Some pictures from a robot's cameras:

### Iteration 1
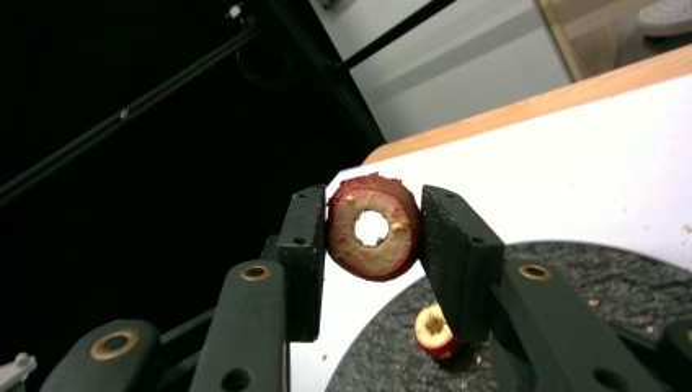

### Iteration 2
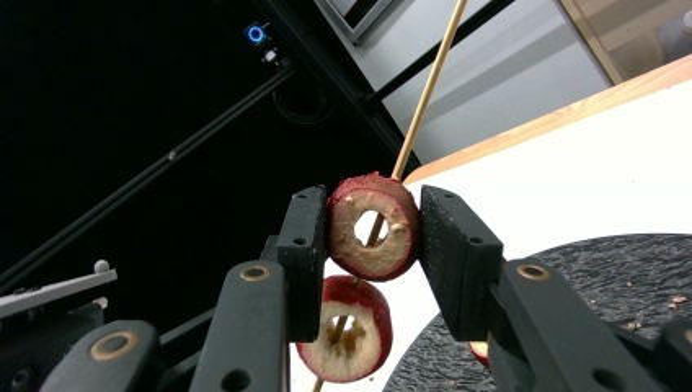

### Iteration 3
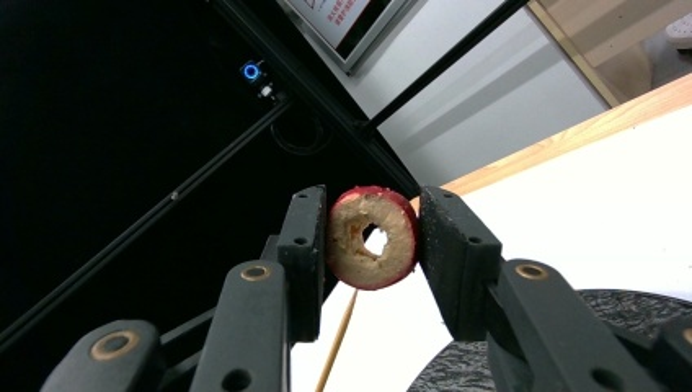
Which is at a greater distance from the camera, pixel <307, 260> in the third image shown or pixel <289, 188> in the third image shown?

Pixel <289, 188> in the third image shown sits farther back.

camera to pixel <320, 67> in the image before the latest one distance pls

Looks like 1443mm.

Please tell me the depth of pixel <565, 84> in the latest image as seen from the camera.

1291mm from the camera.

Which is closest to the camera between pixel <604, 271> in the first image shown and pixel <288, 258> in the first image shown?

The closer one is pixel <288, 258> in the first image shown.

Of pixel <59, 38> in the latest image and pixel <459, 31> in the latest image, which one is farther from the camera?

It would be pixel <459, 31> in the latest image.

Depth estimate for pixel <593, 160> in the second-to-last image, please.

Depth: 281mm.

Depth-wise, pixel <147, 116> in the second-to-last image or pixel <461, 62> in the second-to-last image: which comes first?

Pixel <147, 116> in the second-to-last image, it seems.

